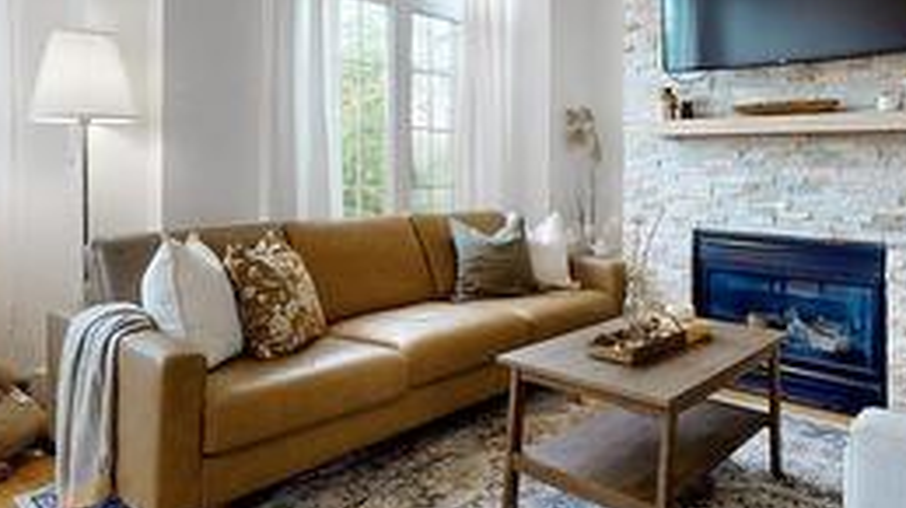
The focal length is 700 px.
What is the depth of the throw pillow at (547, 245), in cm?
354.9
